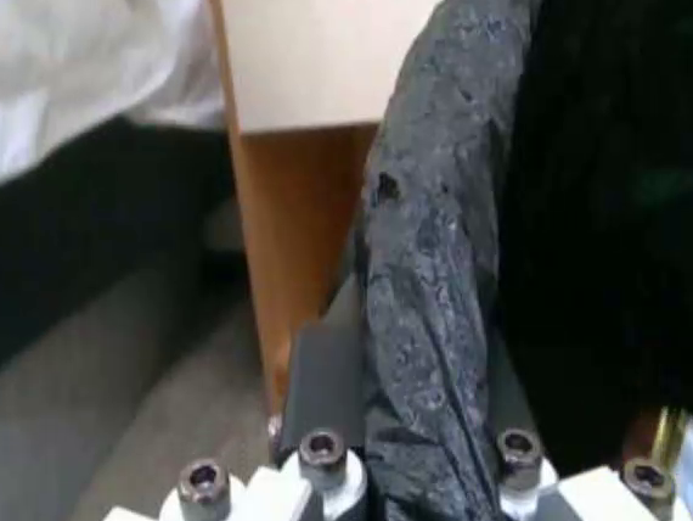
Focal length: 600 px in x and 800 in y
1. Distance from camera: which is greater, the bag at (x=441, y=324) or the point at (x=691, y=302)?
the point at (x=691, y=302)
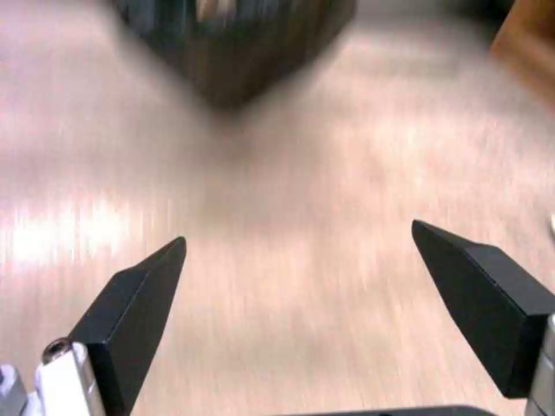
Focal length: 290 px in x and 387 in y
2. Distance from camera: which is greater, the blurred bin at (x=231, y=47) or the point at (x=486, y=180)?
the point at (x=486, y=180)
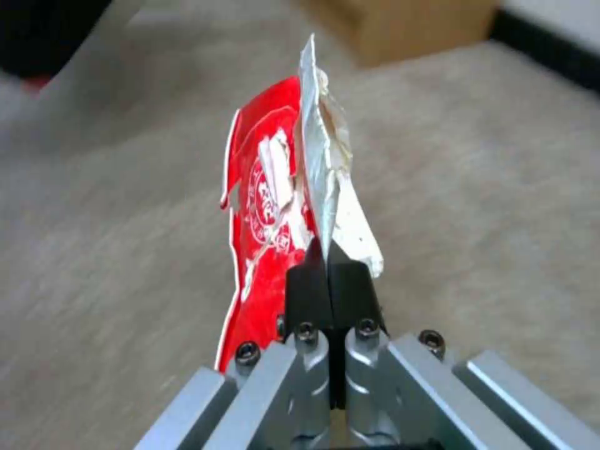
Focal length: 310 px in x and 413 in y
3. Distance from camera: which is greater, the point at (x=150, y=230) or the point at (x=271, y=65)?
the point at (x=271, y=65)
